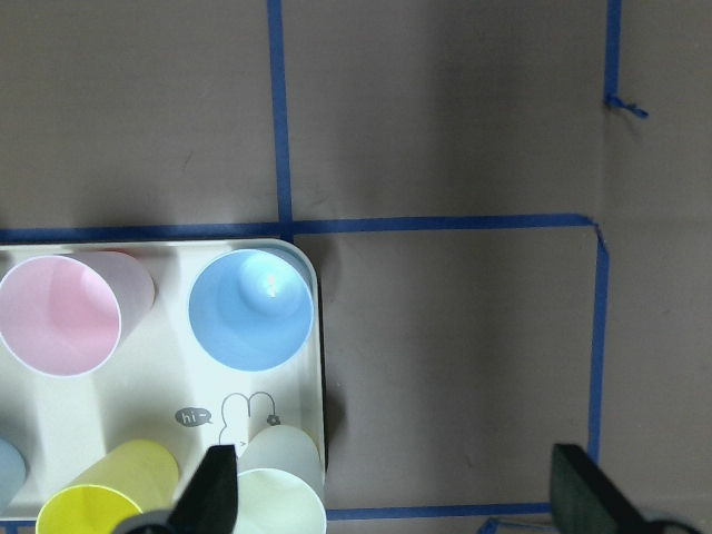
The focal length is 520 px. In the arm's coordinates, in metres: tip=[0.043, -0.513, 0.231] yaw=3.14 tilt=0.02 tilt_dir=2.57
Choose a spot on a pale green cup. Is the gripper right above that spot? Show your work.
Pale green cup: at (278, 495)
Where the gripper would land: (371, 305)
Offset right in the picture ≈ -0.078 m
Offset up in the picture ≈ -0.153 m
Picture right, in the arm's axes = (cos(yaw), sin(yaw)) = (cos(3.14), sin(3.14)) = (-1.000, 0.002)
Picture up, in the arm's axes = (-sin(yaw), cos(yaw)) = (-0.002, -1.000)
Move = offset right · picture right + offset up · picture up = -0.078 · (-1.000, 0.002) + (-0.153) · (-0.002, -1.000) = (0.078, 0.153) m
Target = tip + move = (0.043, -0.513) + (0.078, 0.153) = (0.121, -0.360) m
Length of the move = √(0.078² + 0.153²) = 0.172 m
Lined up (within 0.02 m)? 0.172 ≥ 0.02, so no
